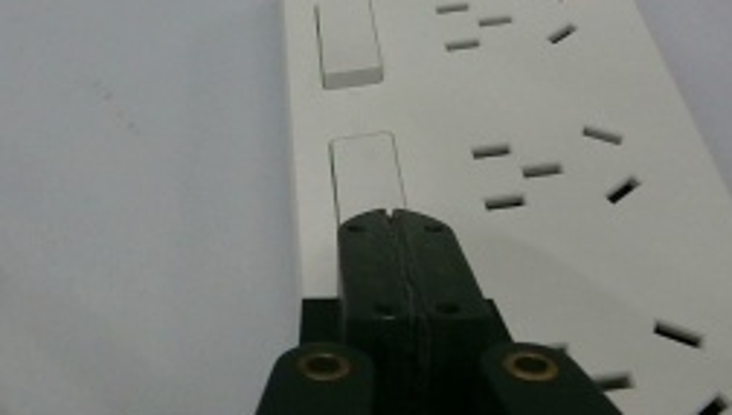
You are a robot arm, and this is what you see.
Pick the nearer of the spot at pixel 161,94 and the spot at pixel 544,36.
The spot at pixel 544,36.
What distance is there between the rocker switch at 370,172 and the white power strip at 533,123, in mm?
Roughly 36 mm.
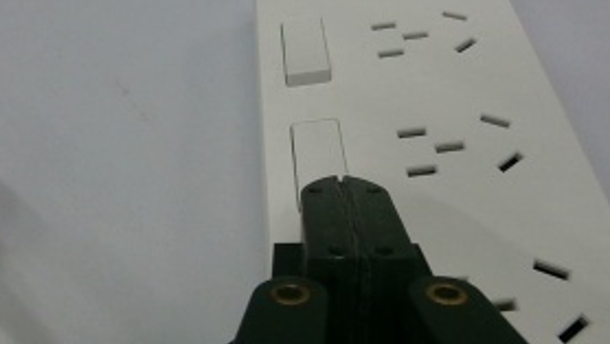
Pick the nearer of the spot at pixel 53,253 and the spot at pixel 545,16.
The spot at pixel 53,253.
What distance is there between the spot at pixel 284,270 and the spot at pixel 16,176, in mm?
Roughly 131 mm.
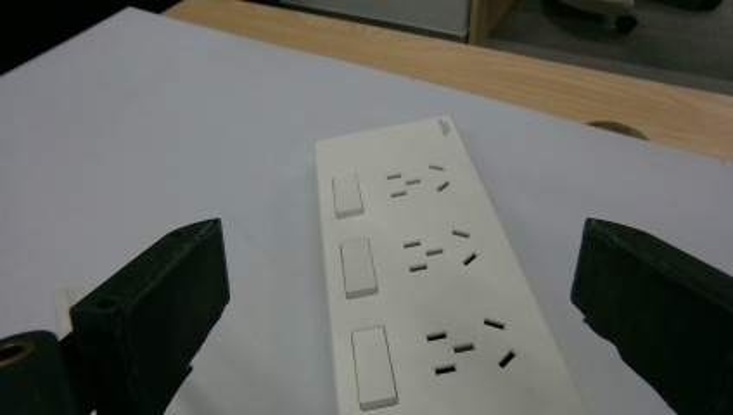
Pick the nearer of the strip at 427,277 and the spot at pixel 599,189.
The strip at 427,277.
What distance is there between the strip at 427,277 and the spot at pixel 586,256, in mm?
Roughly 81 mm.
